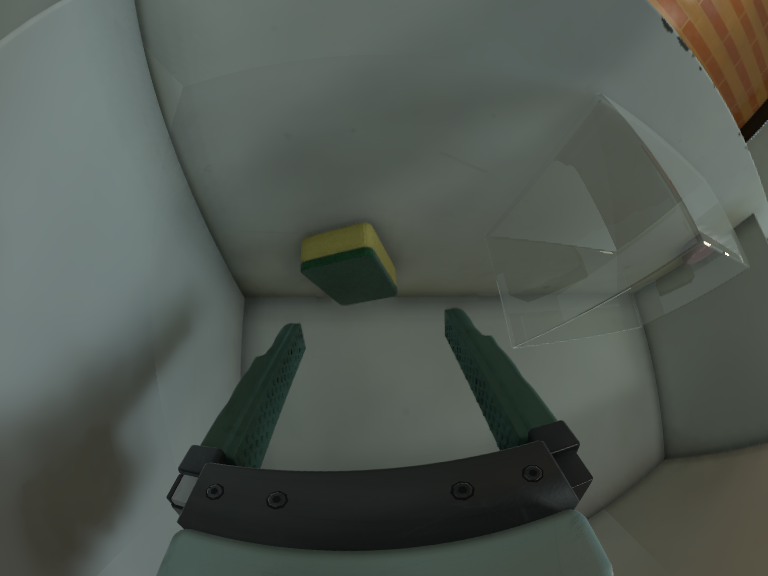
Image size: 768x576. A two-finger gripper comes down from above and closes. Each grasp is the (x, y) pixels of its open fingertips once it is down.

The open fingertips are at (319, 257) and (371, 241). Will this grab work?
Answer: No

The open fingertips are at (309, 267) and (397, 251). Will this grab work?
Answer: Yes

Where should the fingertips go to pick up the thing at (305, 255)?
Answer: [[298, 259], [394, 239]]

